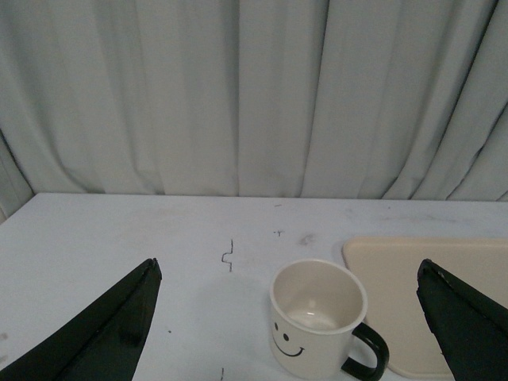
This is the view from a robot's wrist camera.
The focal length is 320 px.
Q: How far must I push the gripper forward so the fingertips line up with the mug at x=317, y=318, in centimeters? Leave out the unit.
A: 18.0
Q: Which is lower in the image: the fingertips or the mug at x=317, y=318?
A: the mug at x=317, y=318
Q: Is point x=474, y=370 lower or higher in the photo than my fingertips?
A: lower
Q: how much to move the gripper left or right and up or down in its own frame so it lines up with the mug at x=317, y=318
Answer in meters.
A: 0.069 right, then 0.253 down
